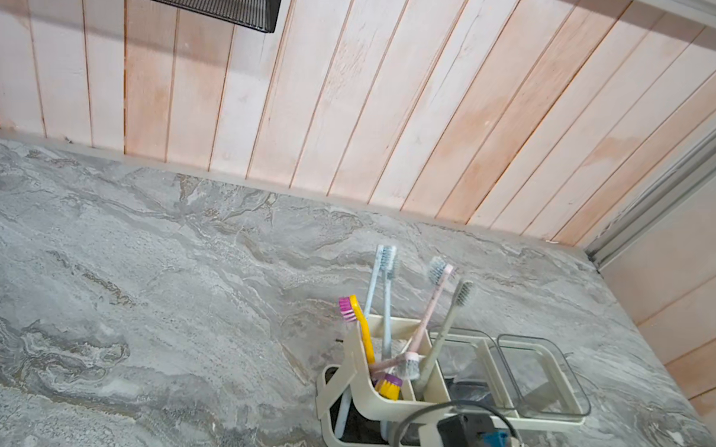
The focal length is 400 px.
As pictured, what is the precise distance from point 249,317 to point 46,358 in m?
0.212

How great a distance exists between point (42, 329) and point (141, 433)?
0.145 m

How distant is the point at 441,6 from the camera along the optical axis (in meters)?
0.546

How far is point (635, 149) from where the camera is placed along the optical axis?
29.83 inches

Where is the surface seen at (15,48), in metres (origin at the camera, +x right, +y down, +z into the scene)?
(-0.450, -0.221, 0.445)

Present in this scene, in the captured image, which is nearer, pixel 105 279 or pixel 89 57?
pixel 105 279

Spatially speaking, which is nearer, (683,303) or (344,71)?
(344,71)

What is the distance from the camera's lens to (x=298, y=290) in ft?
1.670

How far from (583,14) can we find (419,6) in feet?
0.689

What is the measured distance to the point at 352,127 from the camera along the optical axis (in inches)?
24.65

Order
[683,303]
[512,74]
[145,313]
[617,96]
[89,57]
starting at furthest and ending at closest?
[683,303] > [617,96] > [512,74] > [89,57] > [145,313]

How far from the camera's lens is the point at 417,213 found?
29.75 inches

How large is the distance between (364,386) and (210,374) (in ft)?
0.542

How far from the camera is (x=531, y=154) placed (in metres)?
0.723

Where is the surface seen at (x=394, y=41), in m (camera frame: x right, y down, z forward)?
(0.041, -0.225, 0.560)

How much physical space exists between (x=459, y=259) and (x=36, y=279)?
594mm

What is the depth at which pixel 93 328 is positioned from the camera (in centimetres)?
36.1

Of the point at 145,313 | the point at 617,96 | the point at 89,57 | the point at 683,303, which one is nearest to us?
the point at 145,313

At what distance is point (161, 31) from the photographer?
481mm

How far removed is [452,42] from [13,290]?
0.604m

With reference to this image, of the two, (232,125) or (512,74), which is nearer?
(232,125)

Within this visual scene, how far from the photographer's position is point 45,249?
1.287 feet

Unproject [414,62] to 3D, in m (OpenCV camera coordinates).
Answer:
(0.069, -0.205, 0.584)
